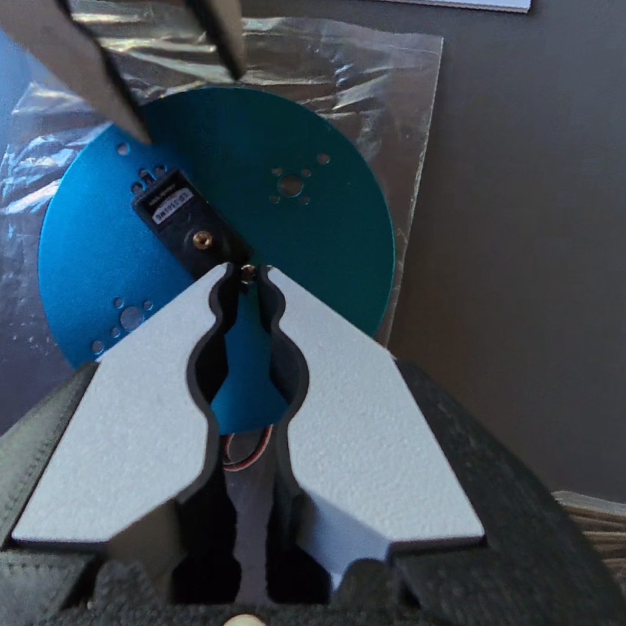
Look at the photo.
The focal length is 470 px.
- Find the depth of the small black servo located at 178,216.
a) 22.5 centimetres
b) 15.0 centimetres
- b
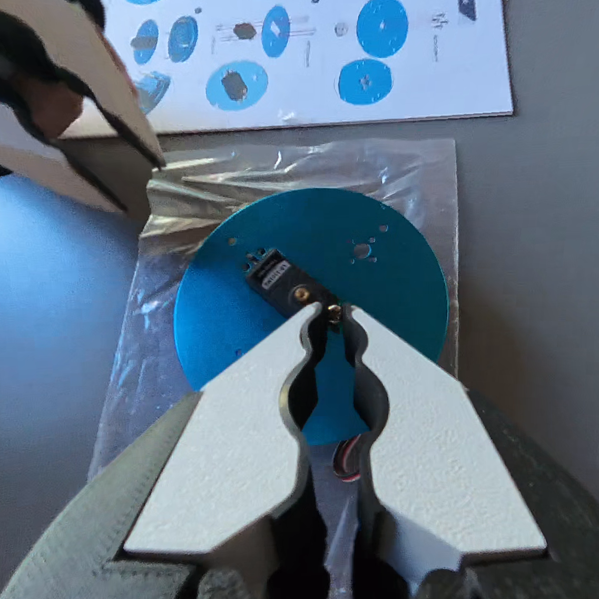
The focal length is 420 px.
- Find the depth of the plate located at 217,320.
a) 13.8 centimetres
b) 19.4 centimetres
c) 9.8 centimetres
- b
